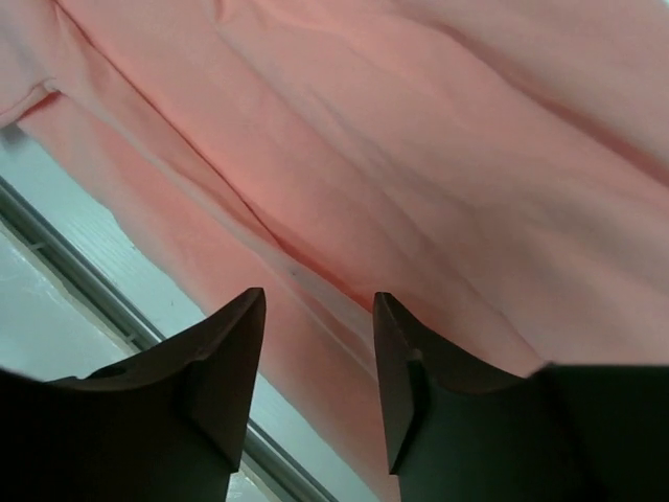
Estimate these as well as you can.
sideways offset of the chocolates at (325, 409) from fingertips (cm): No chocolates in this image.
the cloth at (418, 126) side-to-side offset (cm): right 3.8
